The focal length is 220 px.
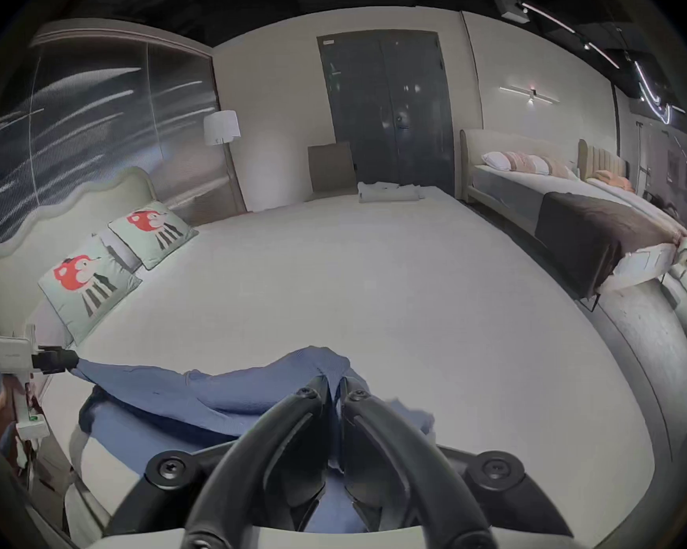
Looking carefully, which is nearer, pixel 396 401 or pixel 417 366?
pixel 396 401

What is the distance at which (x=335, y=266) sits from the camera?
1.825 feet

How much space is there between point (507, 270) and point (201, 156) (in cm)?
273.9

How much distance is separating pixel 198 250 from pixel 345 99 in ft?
7.787

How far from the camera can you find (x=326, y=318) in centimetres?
39.9

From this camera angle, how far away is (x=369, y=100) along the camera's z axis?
209.7cm

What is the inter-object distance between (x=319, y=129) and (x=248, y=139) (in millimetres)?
886

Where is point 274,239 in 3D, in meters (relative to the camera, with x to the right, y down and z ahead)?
(-0.253, -0.130, 0.796)

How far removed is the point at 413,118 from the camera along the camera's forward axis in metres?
2.174

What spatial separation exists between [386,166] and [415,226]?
2.185 m

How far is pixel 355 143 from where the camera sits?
2385 mm

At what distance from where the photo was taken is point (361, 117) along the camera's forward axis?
2.214 m

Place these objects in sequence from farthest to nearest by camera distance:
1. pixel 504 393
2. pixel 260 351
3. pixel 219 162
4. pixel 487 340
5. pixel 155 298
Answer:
pixel 219 162, pixel 155 298, pixel 260 351, pixel 487 340, pixel 504 393

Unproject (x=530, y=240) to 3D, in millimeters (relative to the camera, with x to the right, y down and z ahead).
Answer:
(1582, -301, 1468)

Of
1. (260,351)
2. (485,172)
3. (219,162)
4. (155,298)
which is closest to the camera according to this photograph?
(260,351)

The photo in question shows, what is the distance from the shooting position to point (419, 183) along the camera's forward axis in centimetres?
260.8

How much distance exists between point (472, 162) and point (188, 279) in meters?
2.897

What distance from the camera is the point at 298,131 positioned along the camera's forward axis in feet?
7.568

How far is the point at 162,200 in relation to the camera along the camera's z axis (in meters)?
1.426

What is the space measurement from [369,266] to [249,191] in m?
2.709

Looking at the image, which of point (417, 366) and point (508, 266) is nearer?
point (417, 366)

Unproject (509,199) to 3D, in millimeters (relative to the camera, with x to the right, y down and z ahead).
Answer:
(1481, -684, 1585)

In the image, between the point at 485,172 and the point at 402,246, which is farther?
the point at 485,172
